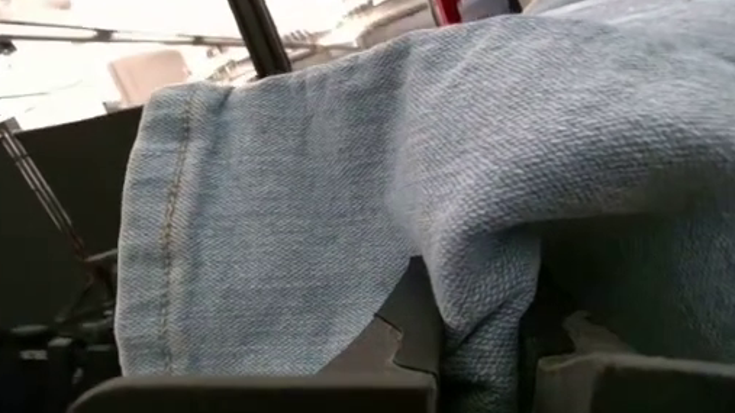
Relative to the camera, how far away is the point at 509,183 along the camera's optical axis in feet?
0.242

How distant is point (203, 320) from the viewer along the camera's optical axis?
0.121 meters

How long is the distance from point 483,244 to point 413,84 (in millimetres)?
42

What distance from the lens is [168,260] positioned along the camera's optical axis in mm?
124

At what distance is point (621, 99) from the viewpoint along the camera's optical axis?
73mm

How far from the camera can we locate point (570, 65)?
3.15 inches

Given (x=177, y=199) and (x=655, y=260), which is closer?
(x=655, y=260)

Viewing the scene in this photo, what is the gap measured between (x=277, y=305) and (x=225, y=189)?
34 millimetres

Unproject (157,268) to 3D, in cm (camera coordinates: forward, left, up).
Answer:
(12.4, 5.3, -1.6)

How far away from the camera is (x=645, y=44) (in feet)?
0.267

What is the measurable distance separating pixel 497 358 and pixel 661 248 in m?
0.041

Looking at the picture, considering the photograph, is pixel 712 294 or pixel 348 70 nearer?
pixel 712 294

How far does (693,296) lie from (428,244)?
0.053 m

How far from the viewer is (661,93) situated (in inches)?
2.84

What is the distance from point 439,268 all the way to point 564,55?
4.4 centimetres

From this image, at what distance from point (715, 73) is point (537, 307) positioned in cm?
5.3

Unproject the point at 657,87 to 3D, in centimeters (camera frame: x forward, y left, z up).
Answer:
(7.3, -4.8, 2.0)

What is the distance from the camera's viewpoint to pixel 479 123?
3.25 inches

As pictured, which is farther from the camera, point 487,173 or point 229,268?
point 229,268

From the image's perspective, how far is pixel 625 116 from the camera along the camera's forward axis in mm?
70

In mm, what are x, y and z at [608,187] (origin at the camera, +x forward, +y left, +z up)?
(72, -38, 3)
